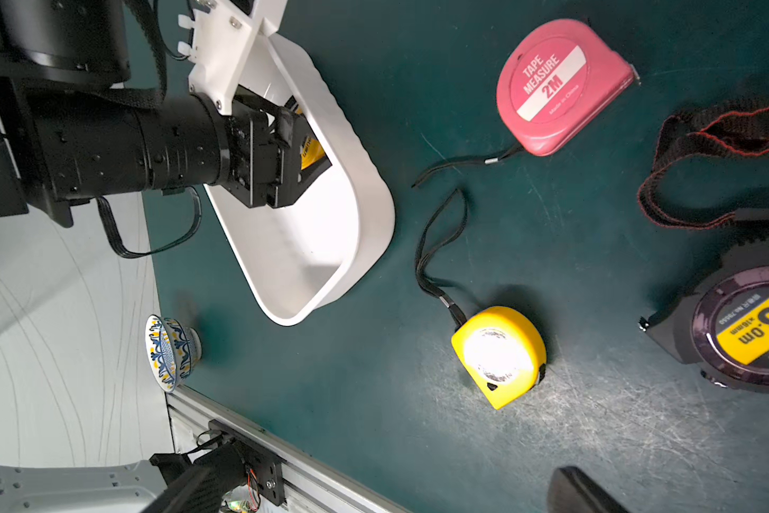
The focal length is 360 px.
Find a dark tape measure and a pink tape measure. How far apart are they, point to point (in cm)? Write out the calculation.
Dark tape measure: at (767, 322), depth ≈ 15.1 cm
Pink tape measure: at (566, 76), depth ≈ 19.9 cm
Difference across the image ≈ 13.8 cm
Depth difference = 19.9 − 15.1 = 4.8 cm
Straight-line distance = √(difference across the image² + depth difference²) = √(13.8² + 4.8²) = 14.6 cm
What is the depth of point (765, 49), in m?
0.165
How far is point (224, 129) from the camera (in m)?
0.248
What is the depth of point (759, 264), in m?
0.152
